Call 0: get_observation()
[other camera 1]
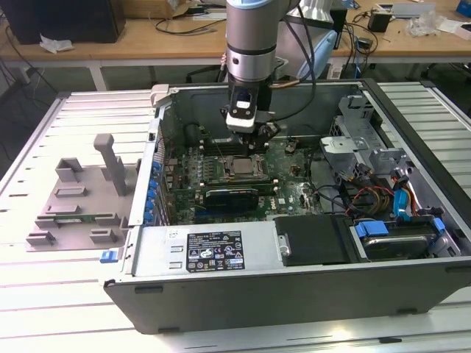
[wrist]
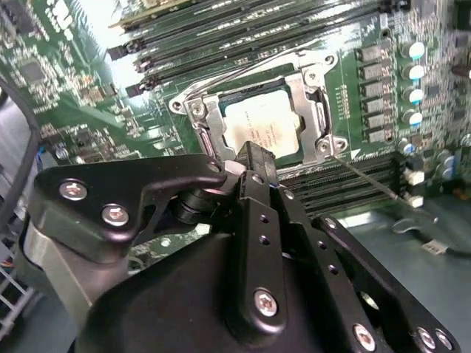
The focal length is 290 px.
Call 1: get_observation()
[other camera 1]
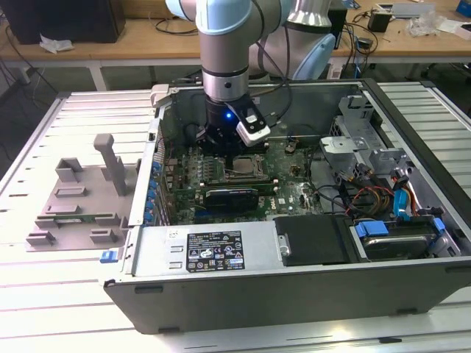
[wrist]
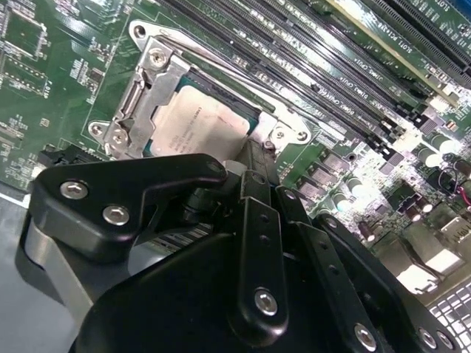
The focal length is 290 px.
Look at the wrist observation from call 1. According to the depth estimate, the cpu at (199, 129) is 5.8 in from the camera.
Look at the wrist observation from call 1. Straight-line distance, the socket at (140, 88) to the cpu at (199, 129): 1.3 in.
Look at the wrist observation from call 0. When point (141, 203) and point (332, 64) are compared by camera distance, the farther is point (332, 64).
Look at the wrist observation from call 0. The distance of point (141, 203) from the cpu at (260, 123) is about 4.5 in.
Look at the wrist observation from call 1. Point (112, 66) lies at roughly 5.5 in from the camera.
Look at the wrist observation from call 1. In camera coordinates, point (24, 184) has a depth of 6.8 in.
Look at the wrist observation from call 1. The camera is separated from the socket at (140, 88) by 5.5 in.
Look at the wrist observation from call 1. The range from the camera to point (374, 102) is 5.8 in.
